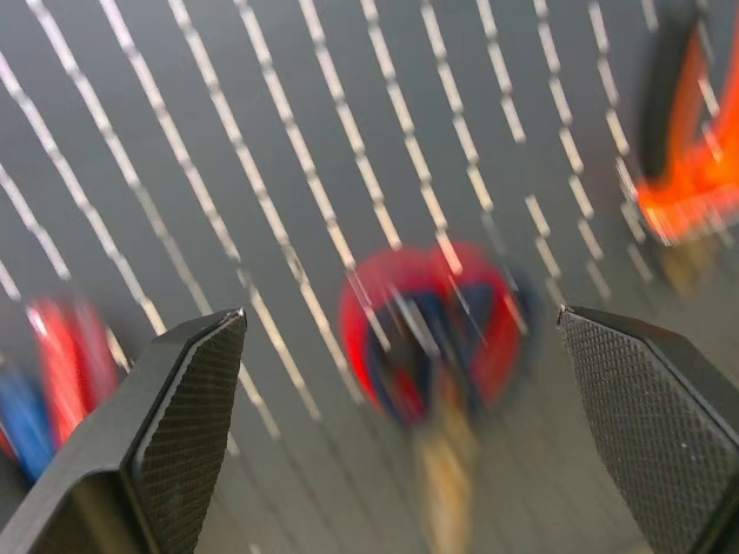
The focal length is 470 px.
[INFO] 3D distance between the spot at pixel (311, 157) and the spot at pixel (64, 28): 102 mm
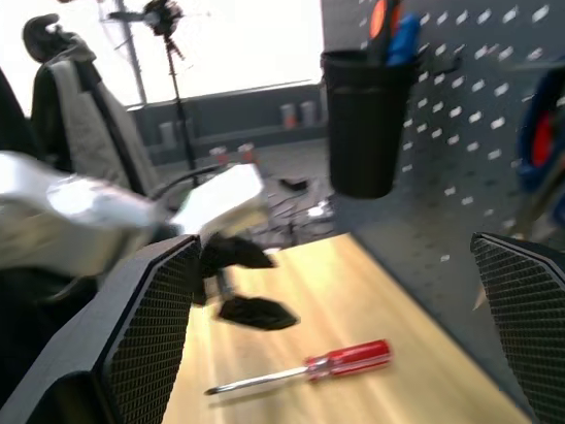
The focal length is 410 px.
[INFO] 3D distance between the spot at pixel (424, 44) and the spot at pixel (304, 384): 324 mm
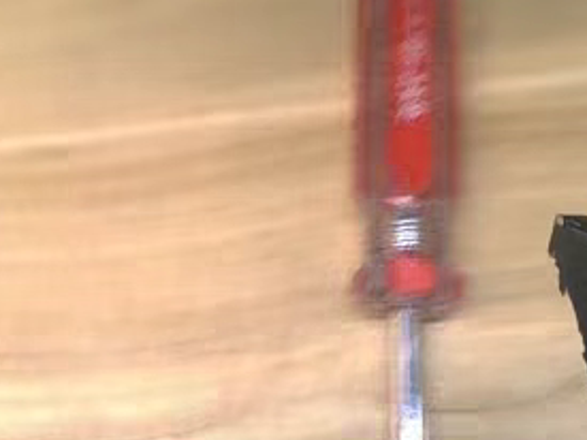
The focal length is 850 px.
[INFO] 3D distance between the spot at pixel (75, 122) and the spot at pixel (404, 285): 100 mm
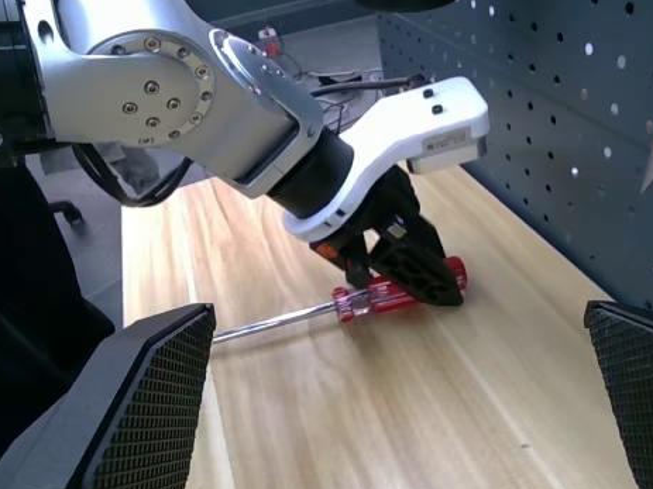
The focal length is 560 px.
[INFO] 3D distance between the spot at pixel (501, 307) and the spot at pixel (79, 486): 305 mm
